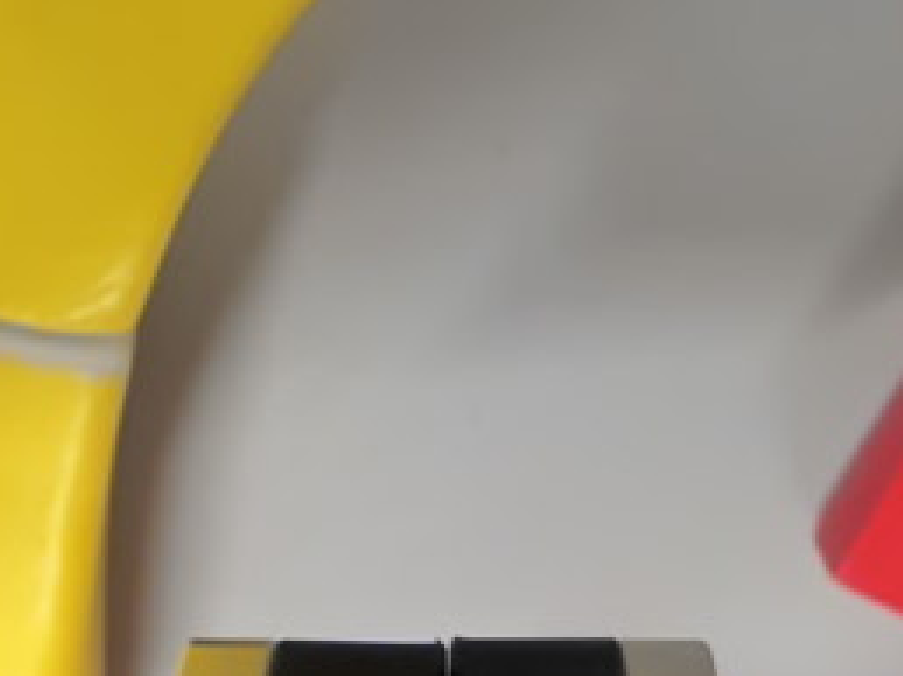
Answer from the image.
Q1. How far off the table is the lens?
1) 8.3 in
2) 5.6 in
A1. 2) 5.6 in

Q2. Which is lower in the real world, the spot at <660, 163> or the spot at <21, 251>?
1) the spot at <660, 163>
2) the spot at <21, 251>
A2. 1) the spot at <660, 163>

